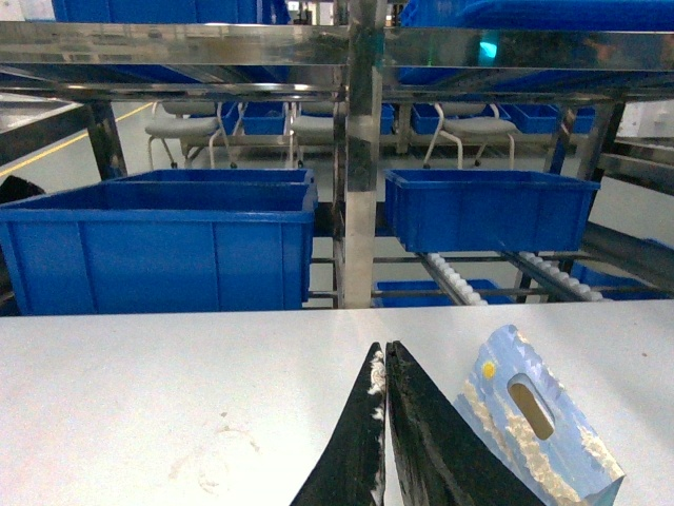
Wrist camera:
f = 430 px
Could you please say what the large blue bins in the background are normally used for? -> They are normally used for storing or carrying items.
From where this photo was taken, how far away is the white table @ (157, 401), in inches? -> 18
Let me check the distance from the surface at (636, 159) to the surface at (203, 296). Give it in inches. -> 43
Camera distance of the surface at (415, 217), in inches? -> 40
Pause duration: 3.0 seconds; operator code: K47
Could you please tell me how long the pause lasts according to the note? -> The pause lasts 3.0 seconds.
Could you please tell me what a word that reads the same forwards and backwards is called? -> A palindrome
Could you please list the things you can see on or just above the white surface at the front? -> A light-blue item with an oval opening, and a dark gripper
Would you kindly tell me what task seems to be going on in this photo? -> A gripper seems to be positioned to pick up the light-blue item.
